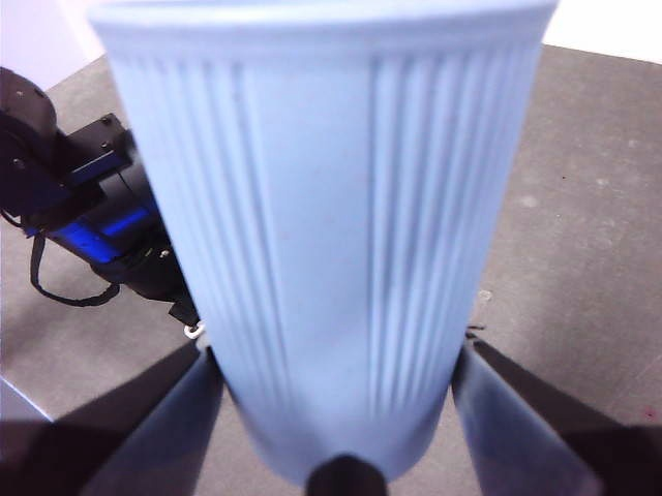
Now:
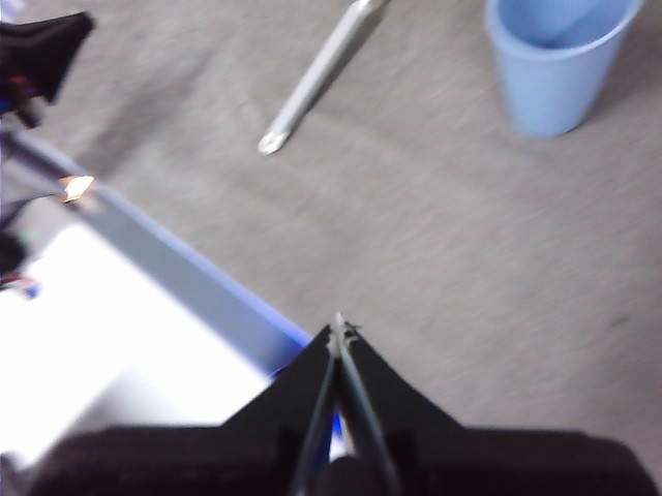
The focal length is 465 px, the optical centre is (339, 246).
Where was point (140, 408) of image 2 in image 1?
out of view
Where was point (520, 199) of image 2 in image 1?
hidden
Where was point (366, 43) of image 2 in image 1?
hidden
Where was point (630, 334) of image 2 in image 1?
out of view
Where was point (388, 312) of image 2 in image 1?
out of view
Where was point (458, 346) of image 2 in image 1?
out of view
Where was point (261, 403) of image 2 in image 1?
on the gripper
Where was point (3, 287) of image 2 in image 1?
out of view
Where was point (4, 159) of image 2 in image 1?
out of view
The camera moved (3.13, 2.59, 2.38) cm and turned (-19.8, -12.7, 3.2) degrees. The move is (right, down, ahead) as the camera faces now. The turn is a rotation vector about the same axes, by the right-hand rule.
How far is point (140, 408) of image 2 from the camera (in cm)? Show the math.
Same point in image 1: out of view, so can't triangulate
Depth ≈ 40.1 cm
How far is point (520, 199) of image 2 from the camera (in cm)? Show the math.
Same point in image 1: hidden, so can't triangulate
Depth ≈ 35.7 cm
